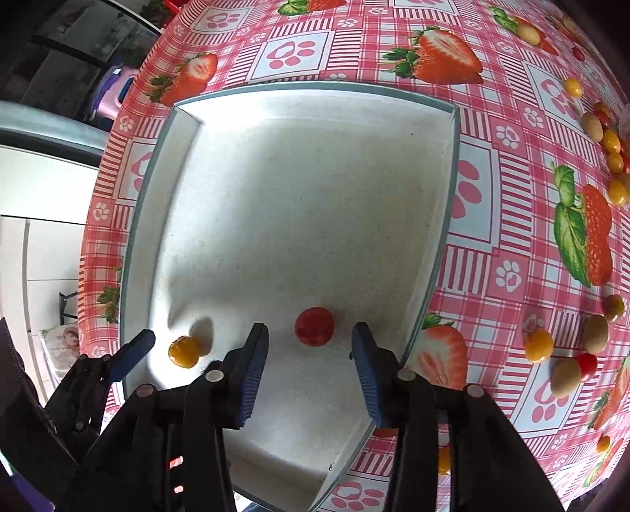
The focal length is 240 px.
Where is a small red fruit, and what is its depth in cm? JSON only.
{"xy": [314, 327], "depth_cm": 12.7}
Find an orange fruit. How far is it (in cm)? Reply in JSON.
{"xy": [184, 351], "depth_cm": 14.8}
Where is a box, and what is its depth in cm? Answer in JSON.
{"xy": [299, 197], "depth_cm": 14.3}
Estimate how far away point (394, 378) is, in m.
0.077
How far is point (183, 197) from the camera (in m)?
0.177
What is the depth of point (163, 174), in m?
0.161
